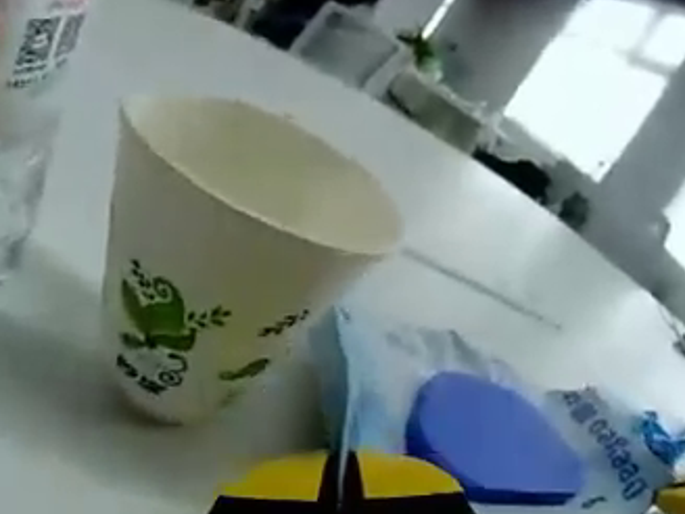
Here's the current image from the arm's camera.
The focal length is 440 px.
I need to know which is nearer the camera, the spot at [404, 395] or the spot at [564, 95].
the spot at [404, 395]

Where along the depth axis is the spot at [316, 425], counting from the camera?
0.151m

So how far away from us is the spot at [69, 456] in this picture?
0.093m

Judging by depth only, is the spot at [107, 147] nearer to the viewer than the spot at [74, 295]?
no

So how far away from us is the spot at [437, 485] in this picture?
0.088m

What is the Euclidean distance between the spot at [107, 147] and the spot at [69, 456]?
0.176m

